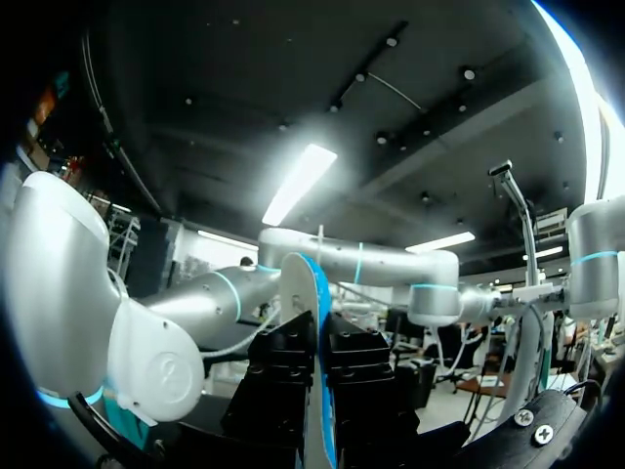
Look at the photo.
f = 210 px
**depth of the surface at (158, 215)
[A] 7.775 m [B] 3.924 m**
B

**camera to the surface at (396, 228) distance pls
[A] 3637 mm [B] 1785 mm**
A

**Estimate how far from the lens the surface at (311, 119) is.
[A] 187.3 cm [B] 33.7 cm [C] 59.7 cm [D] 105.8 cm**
A

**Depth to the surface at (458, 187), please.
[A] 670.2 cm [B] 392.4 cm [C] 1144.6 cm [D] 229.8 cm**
D

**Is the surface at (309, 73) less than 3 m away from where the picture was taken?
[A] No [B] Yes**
B

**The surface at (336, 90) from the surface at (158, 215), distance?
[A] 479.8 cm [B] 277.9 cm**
A

